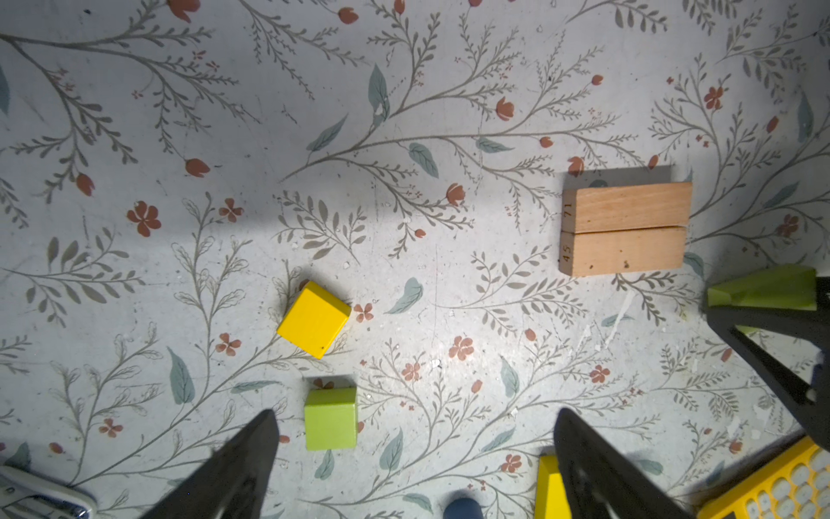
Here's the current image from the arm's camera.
**Question:** If the image were rotated 90 degrees clockwise, would the lime-green cube at pixel column 330, row 404 be above or below the yellow block at pixel column 551, row 500?
**Answer:** Above

**Question:** Which direction, right or left, would you tug the yellow block at pixel column 551, row 500 to get it nearer the middle of the image?
**Answer:** Left

**Question:** From the wrist camera's view, if the gripper slides right, is it moving away from or toward the yellow cube at pixel column 315, row 319?
**Answer:** Away from

